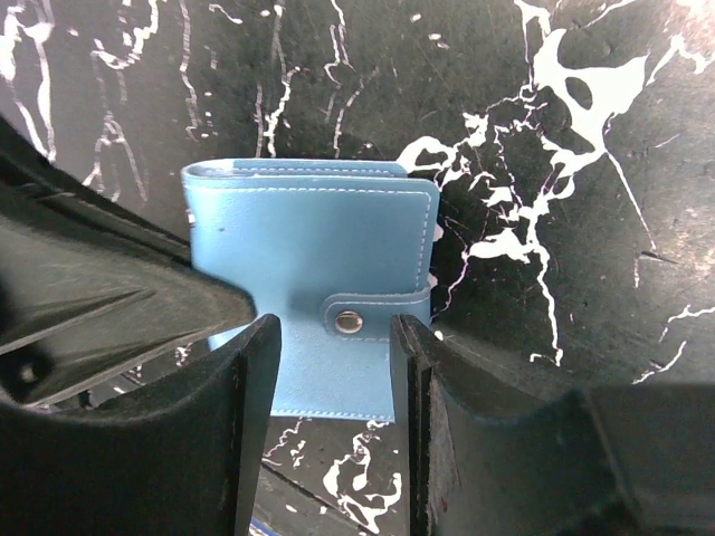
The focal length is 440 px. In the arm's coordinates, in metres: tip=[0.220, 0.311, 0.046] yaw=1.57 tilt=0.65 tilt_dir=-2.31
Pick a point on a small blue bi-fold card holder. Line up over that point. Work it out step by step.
Small blue bi-fold card holder: pixel (326, 239)
Where the gripper would land: (340, 315)
Offset right in the image ≈ -0.005 m
Offset up in the image ≈ 0.028 m
Image right, in the arm's axes = (cos(yaw), sin(yaw)) = (cos(1.57), sin(1.57)) = (0.001, 1.000)
Image up, in the arm's axes = (-sin(yaw), cos(yaw)) = (-1.000, 0.001)
Move = offset right * image right + offset up * image up = -0.005 * (0.001, 1.000) + 0.028 * (-1.000, 0.001) = (-0.028, -0.005) m
New position = tip + move = (0.220, 0.311) + (-0.028, -0.005) = (0.192, 0.306) m
Length of the move = sqrt((-0.028)^2 + (-0.005)^2) = 0.028 m
Lined up already (within 0.02 m)? 0.028 >= 0.02, so no
